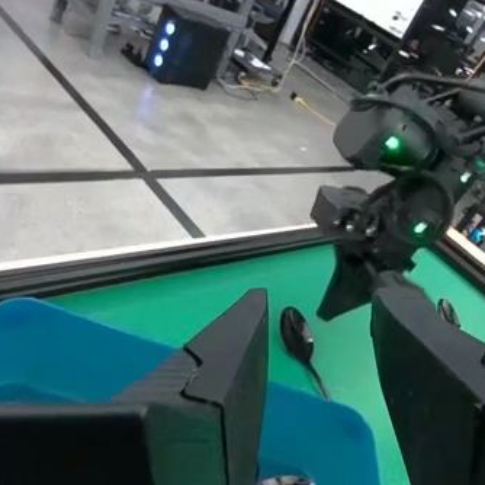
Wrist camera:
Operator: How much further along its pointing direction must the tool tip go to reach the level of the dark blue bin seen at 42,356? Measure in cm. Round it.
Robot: 15 cm in the pointing direction.
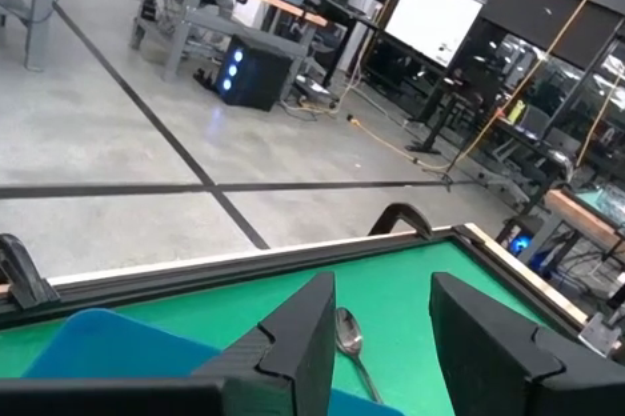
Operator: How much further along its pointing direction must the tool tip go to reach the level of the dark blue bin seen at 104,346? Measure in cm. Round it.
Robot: 14 cm in the pointing direction.
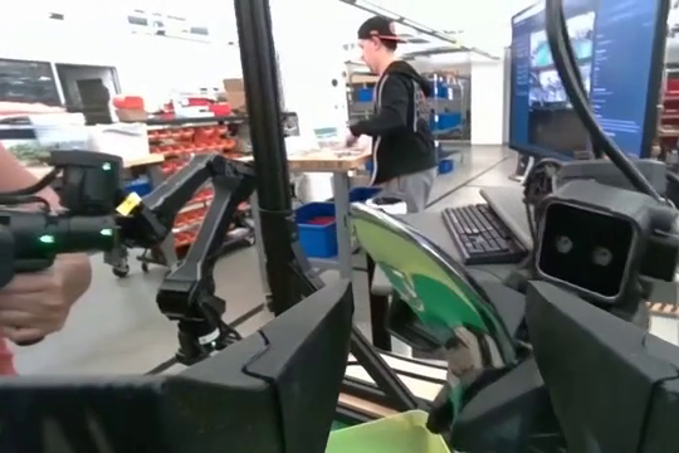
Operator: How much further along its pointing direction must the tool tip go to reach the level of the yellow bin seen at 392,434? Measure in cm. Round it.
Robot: 27 cm in the pointing direction.
